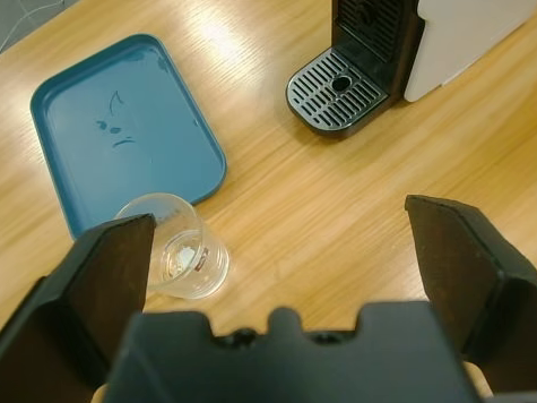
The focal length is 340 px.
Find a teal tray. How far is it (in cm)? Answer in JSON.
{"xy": [126, 128], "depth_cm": 37.1}
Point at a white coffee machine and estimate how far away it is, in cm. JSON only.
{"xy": [456, 2], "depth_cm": 24.2}
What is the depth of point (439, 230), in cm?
10.1
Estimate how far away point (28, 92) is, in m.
0.407
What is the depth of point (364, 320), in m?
0.057
